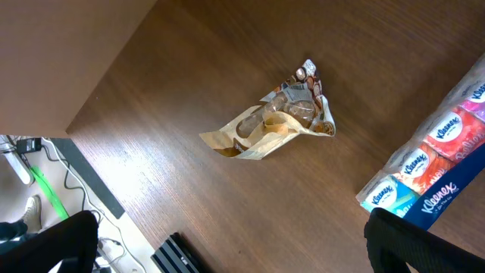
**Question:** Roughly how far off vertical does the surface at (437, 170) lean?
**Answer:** about 81 deg

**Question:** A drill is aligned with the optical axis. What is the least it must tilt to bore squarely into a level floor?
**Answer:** about 19 deg

